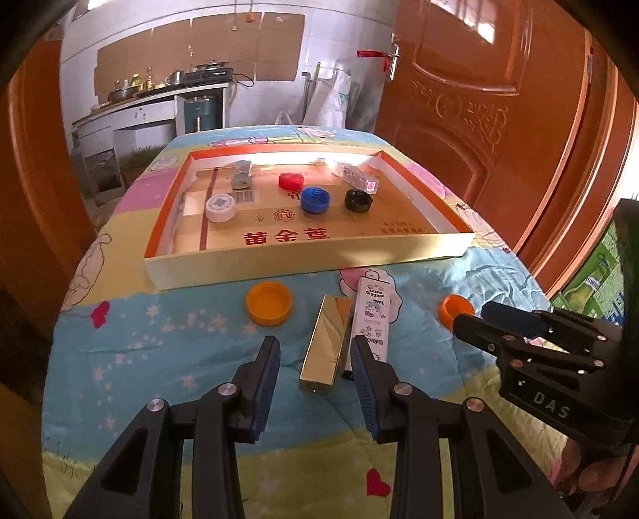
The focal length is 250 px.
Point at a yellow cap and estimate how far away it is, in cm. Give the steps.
Location: (269, 300)
Edges: (245, 303), (291, 303)
Apparent size = 291 - 245 = 46 px
Physical size ≈ 3.0 cm
Distance from the camera = focal length · physical size / apparent size = 250 · 3.0 / 46 = 16.3 cm
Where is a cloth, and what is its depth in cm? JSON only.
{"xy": [129, 345], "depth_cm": 12.5}
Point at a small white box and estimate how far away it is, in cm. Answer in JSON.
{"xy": [371, 321], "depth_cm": 15.7}
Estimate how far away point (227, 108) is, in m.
1.28
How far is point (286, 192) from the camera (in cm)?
26.1
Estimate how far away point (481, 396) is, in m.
0.13
